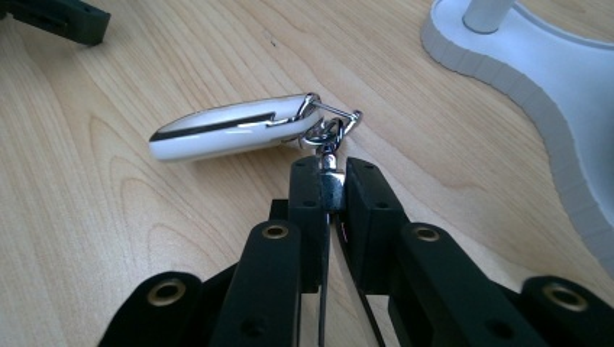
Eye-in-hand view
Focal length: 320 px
<question>How far off is the spot at column 452, row 52 from whoever took this picture?</question>
<answer>171 millimetres</answer>
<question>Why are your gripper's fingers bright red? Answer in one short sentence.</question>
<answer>My gripper's fingers are black, not red.</answer>
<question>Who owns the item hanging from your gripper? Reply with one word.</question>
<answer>Unknown</answer>
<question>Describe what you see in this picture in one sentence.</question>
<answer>My black gripper jaws are holding the metal clasp of a glossy white fob-like object above a light wood-grain surface, with part of a white, wavy-edged object at the upper right.</answer>
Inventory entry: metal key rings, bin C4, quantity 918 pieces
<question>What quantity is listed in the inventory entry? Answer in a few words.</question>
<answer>918 pieces</answer>
<question>camera to the white key fob @ column 223, row 129 distance pls</question>
<answer>131 millimetres</answer>
